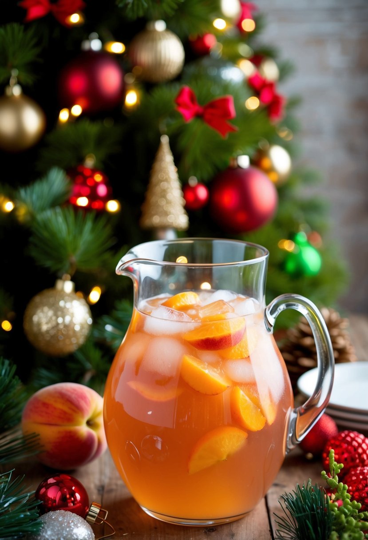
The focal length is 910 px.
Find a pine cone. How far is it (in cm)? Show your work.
Position in the image: (306, 345)
Edge pixels: (285, 361), (347, 327)
Span in the image = sqrt((347 - 285)**2 + (361 - 327)**2) = 71 px
Physical span ~ 7.7 cm
Distance = focal length * physical span / span in the image = 910 * 7.7 / 71 = 98.7 cm
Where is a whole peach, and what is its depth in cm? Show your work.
Position in the image: (65, 424)
Edge pixels: (49, 385), (83, 464)
Span in the image = sqrt((83 - 49)**2 + (464 - 385)**2) = 86 px
Physical span ~ 7.6 cm
Distance = focal length * physical span / span in the image = 910 * 7.6 / 86 = 80.4 cm
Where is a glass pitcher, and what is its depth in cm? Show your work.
Position in the image: (205, 380)
Edge pixels: (201, 523), (210, 240)
Span in the image = sqrt((210 - 201)**2 + (523 - 240)**2) = 283 px
Physical span ~ 22.7 cm
Distance = focal length * physical span / span in the image = 910 * 22.7 / 283 = 73.0 cm
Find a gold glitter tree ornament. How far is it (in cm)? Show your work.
Position in the image: (164, 196)
Edge pixels: (163, 135), (165, 237)
Span in the image = sqrt((165 - 163)**2 + (237 - 135)**2) = 102 px
Physical span ~ 11.2 cm
Distance = focal length * physical span / span in the image = 910 * 11.2 / 102 = 99.9 cm
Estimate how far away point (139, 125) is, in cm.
103.2
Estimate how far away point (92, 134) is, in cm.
98.4
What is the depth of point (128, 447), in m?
0.73
